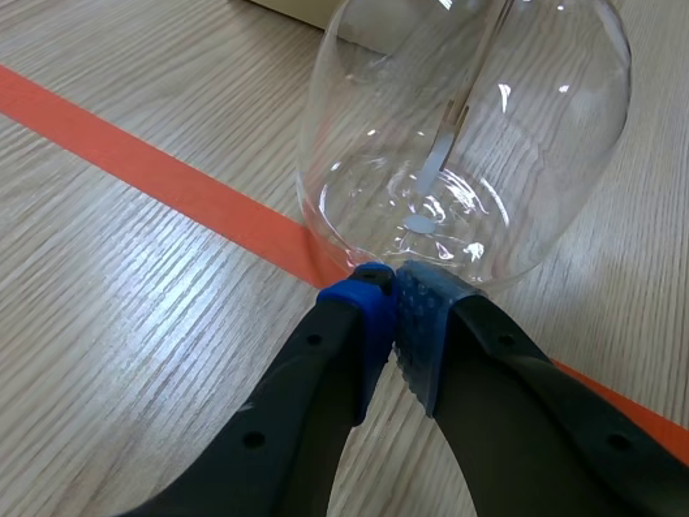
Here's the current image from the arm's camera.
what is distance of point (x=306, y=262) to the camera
I'd estimate 18 centimeters.
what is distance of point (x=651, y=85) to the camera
I'd estimate 28 centimeters.
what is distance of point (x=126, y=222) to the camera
I'd estimate 18 centimeters.
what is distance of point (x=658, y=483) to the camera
I'd estimate 6 centimeters.
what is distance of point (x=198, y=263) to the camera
I'd estimate 17 centimeters.
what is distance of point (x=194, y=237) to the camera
I'd estimate 18 centimeters.
